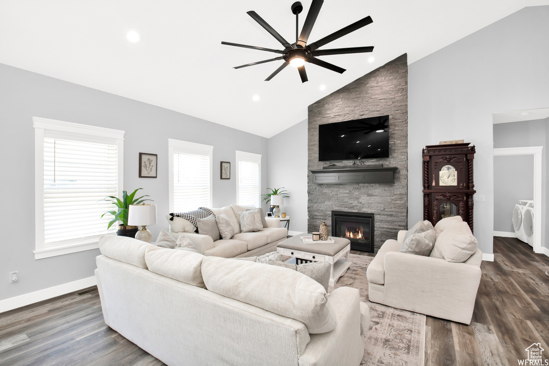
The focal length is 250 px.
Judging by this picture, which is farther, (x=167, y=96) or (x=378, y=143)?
(x=378, y=143)

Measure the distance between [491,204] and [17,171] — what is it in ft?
22.6

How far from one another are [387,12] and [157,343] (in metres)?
4.54

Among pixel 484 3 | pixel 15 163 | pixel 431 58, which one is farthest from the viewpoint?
pixel 431 58

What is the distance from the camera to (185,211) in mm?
4367

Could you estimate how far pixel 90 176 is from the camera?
3332mm

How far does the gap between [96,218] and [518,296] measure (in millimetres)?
5483

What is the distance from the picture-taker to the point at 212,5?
2.57 metres

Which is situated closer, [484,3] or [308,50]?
[308,50]

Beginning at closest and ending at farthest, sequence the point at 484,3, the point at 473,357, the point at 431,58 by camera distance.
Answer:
the point at 473,357, the point at 484,3, the point at 431,58

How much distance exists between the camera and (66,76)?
3039 millimetres

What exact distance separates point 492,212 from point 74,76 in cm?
670

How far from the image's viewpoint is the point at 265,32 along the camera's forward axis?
313 centimetres

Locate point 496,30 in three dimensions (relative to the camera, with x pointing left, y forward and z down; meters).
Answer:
(-3.85, 4.27, -2.64)

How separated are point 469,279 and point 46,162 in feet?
15.7

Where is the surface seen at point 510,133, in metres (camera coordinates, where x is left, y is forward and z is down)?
(-5.04, 5.27, -1.07)

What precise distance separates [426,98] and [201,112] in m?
4.35

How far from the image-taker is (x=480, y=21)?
4.14 meters

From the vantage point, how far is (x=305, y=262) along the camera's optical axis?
11.8ft

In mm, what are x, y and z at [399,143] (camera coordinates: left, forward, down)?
(-2456, 4840, -778)

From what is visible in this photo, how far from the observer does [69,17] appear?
7.68ft

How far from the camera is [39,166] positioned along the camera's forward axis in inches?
114

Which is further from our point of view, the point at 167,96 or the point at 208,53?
the point at 167,96
